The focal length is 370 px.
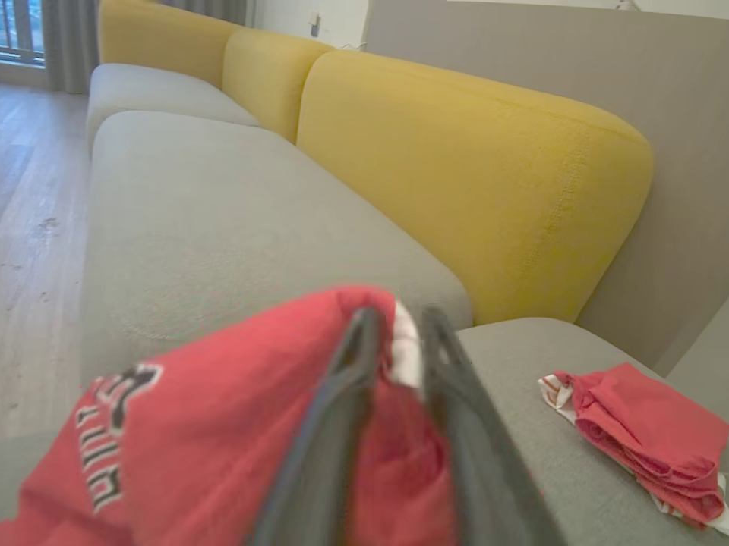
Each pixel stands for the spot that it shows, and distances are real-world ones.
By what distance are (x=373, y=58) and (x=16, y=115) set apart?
2033 millimetres

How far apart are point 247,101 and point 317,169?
1.065 m

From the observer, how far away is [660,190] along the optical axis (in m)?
0.682

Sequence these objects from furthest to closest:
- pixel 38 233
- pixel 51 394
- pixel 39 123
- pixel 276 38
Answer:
pixel 39 123 → pixel 276 38 → pixel 38 233 → pixel 51 394

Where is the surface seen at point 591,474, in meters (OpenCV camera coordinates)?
(0.192, 0.172, 0.288)

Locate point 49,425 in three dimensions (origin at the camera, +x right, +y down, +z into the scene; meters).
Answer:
(-0.525, 0.254, 0.631)

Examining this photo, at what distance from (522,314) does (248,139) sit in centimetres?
89.0

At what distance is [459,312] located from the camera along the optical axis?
62.6 centimetres

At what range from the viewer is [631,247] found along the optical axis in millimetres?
726

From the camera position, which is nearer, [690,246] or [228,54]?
[690,246]

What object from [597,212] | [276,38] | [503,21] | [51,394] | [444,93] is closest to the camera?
[597,212]

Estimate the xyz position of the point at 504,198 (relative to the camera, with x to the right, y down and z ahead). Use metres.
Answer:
(0.252, -0.135, 0.655)

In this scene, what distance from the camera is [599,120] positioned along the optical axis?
581mm

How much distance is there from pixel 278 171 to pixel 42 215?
0.853m

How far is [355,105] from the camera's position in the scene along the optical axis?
1.080m

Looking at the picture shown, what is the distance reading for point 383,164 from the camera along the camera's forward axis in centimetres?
96.2

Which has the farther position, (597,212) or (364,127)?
(364,127)

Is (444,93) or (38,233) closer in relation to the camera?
(444,93)

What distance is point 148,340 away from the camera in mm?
403

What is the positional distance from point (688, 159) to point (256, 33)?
6.451 feet

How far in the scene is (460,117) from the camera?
0.748m

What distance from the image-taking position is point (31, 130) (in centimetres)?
187.8

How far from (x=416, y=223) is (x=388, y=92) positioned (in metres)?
0.366
